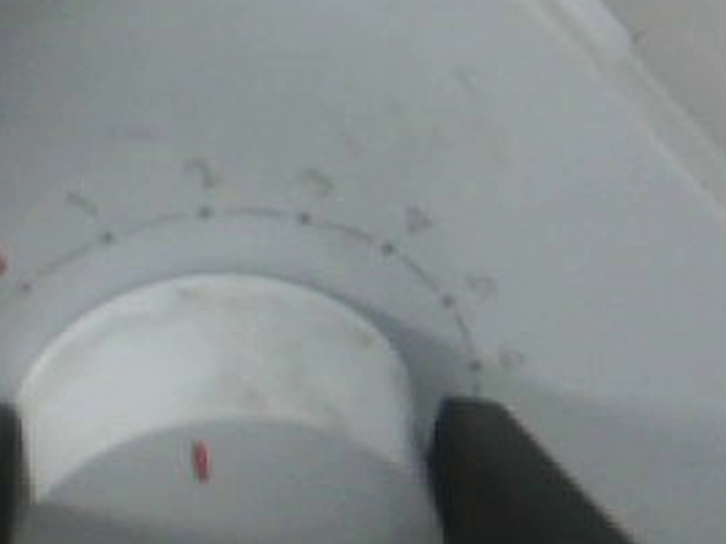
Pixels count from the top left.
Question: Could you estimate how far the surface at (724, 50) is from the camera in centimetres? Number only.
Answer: 28.2

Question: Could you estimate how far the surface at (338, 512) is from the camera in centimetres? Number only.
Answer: 10.7

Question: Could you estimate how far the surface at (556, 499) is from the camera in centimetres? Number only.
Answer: 10.5

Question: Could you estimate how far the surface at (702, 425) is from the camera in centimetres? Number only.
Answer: 13.1

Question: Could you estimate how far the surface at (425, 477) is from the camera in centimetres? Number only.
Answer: 10.9

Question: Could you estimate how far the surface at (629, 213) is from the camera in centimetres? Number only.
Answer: 11.5

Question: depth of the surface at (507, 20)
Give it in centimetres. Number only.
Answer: 10.2

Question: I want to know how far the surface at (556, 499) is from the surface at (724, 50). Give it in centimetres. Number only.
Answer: 19.6

